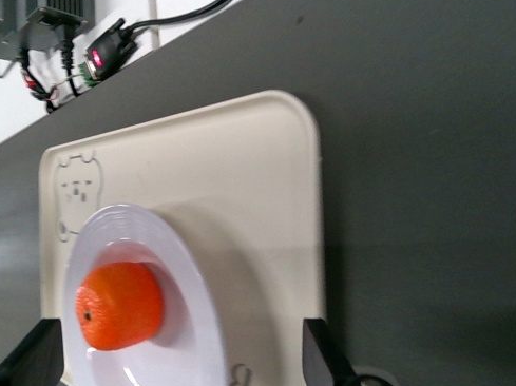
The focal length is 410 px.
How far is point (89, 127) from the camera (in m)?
0.44
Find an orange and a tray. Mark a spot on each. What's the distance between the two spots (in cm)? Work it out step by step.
Orange: pixel (119, 297), depth ≈ 30.7 cm
Tray: pixel (227, 171), depth ≈ 29.1 cm
Offset across the image ≈ 12.4 cm
Depth offset = 30.7 - 29.1 = 1.6 cm
Total distance = √(offset across the image² + depth offset²) = √(12.4² + 1.6²) = 12.5 cm
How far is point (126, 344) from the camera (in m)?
0.32
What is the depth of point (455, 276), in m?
0.19
